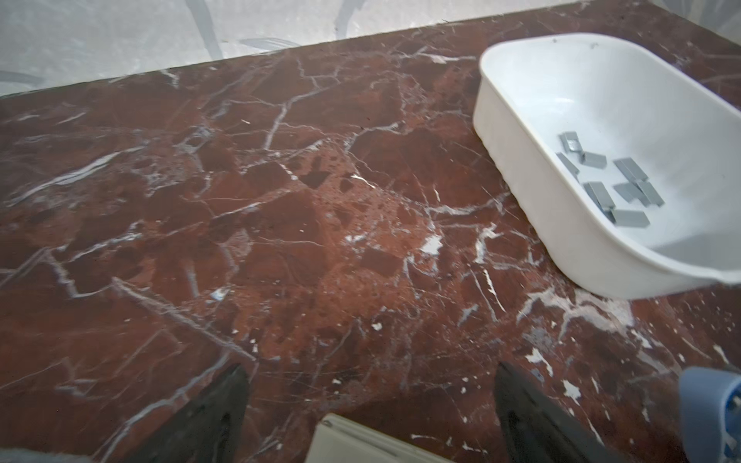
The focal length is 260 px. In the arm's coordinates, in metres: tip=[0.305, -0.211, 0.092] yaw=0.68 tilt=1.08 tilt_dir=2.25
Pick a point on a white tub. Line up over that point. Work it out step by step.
White tub: at (590, 84)
Going straight down, the gripper lands at: (367, 400)
Offset right in the picture ≈ 0.246 m
Offset up in the picture ≈ 0.269 m
Picture right, in the arm's axes = (cos(yaw), sin(yaw)) = (cos(0.68), sin(0.68)) = (0.778, 0.629)
Picture up, in the arm's axes = (-sin(yaw), cos(yaw)) = (-0.629, 0.778)
Move = offset right × picture right + offset up × picture up = 0.246 × (0.778, 0.629) + 0.269 × (-0.629, 0.778) = (0.022, 0.364) m
New position = tip + move = (0.305, -0.211) + (0.022, 0.364) = (0.327, 0.153) m
Distance to move = √(0.022² + 0.364²) = 0.365 m
Already lined up (within 0.02 m)? 0.365 ≥ 0.02, so no
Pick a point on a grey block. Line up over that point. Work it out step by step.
Grey block: at (623, 217)
Going straight down, the gripper lands at: (367, 400)
Offset right in the picture ≈ 0.218 m
Offset up in the picture ≈ 0.119 m
Picture right, in the arm's axes = (cos(yaw), sin(yaw)) = (cos(0.68), sin(0.68)) = (0.778, 0.629)
Picture up, in the arm's axes = (-sin(yaw), cos(yaw)) = (-0.629, 0.778)
Move = offset right × picture right + offset up × picture up = 0.218 × (0.778, 0.629) + 0.119 × (-0.629, 0.778) = (0.095, 0.230) m
New position = tip + move = (0.305, -0.211) + (0.095, 0.230) = (0.400, 0.019) m
Distance to move = √(0.095² + 0.230²) = 0.249 m
Already lined up (within 0.02 m)? 0.249 ≥ 0.02, so no
